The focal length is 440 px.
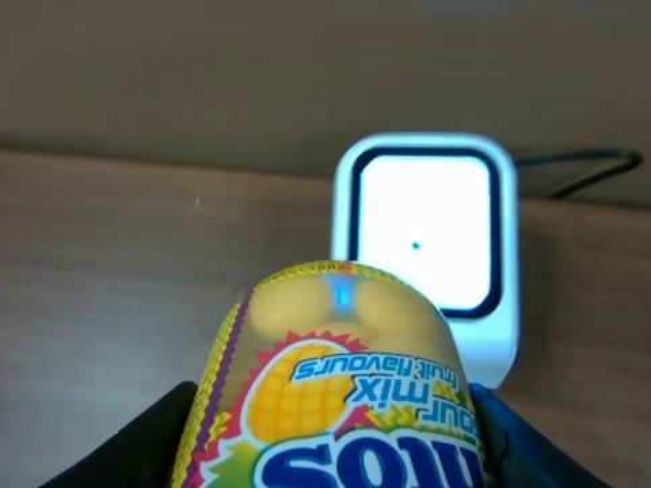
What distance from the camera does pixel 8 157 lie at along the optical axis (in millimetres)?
376

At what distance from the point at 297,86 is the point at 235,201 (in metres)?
0.099

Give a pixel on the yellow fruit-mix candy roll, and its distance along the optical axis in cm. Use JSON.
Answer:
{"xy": [335, 373], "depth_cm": 7.2}

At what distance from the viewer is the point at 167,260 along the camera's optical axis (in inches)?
12.21

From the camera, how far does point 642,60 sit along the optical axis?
0.215 meters

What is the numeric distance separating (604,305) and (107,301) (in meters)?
0.320

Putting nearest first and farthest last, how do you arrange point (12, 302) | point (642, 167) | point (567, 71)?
point (567, 71)
point (642, 167)
point (12, 302)

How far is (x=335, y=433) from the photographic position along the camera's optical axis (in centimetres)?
6.5

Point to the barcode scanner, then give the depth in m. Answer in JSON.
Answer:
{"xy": [427, 244], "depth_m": 0.212}

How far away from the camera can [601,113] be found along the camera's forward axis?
24.6cm

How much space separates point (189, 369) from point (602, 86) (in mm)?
286

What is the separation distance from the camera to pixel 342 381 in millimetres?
71

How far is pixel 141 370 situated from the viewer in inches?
10.77

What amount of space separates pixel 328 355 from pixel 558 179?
277mm

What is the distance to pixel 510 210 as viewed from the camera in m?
0.210

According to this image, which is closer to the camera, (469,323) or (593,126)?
(469,323)

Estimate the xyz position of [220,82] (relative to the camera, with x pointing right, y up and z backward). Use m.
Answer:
(-0.068, 0.106, -0.286)

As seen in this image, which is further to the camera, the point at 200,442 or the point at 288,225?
the point at 288,225

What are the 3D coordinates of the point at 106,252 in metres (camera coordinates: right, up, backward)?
(-0.158, -0.006, -0.318)
